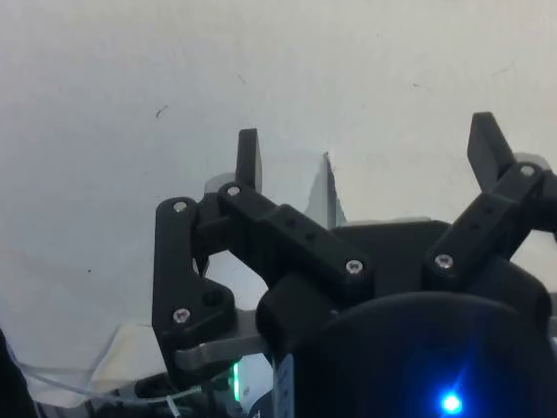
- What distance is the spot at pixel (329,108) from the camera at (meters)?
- It's roughly 0.541 m from the lens.
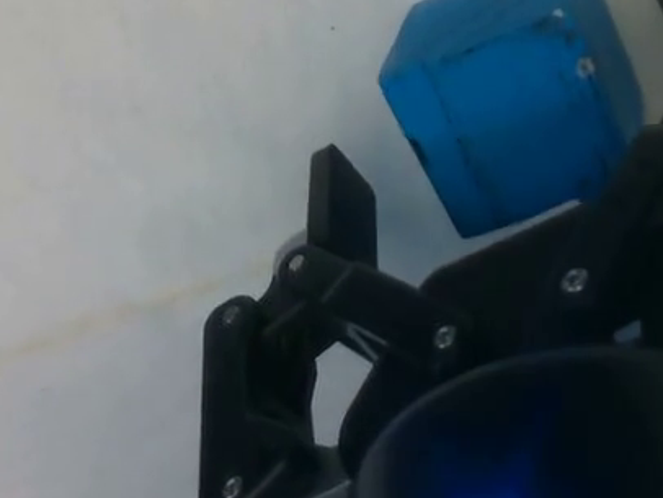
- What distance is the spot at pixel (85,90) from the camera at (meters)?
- It's roughly 0.318 m from the lens.
